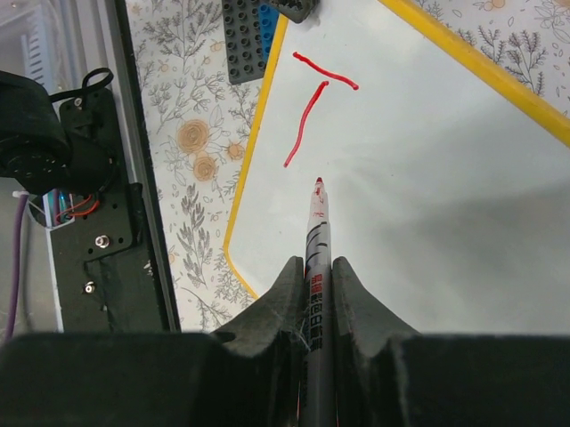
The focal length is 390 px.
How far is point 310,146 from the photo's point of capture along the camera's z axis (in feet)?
0.722

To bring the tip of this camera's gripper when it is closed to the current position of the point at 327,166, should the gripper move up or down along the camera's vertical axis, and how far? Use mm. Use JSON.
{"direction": "up", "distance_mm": 46}

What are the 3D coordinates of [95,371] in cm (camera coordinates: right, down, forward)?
(-1.5, 1.3, 3.2)

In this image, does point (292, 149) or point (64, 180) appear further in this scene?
point (64, 180)

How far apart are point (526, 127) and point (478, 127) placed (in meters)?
0.018

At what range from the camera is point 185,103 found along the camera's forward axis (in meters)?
0.447

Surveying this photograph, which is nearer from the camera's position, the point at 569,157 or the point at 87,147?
the point at 569,157

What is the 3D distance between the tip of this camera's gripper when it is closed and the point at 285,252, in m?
0.138

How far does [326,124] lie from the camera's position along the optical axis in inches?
8.02

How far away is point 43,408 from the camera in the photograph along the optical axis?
31 mm

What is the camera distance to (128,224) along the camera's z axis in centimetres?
43.5

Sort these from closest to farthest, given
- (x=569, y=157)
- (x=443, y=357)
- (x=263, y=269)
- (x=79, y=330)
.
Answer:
(x=443, y=357)
(x=569, y=157)
(x=263, y=269)
(x=79, y=330)

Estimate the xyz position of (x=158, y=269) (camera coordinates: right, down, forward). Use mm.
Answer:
(-136, 61, 428)

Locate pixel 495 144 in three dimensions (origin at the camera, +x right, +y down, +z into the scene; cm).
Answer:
(8.1, -2.7, 14.1)

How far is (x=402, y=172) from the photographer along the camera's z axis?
0.591 ft

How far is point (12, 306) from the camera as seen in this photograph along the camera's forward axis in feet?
1.538

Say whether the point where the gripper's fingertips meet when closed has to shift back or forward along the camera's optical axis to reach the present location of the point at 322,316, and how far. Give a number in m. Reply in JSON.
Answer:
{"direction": "back", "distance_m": 0.029}

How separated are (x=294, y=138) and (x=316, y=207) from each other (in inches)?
2.84

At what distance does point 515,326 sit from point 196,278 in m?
0.313

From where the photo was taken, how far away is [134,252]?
436 millimetres

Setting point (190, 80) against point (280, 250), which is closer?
point (280, 250)

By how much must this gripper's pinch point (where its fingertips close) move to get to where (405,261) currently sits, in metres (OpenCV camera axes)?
(0.052, 0.006, 0.054)

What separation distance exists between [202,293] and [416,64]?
32.2 centimetres

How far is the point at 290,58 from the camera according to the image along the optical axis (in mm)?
202

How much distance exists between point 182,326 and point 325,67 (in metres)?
0.315

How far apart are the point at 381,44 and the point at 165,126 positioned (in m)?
0.341

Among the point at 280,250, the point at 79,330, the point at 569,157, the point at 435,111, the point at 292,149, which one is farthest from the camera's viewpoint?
the point at 79,330
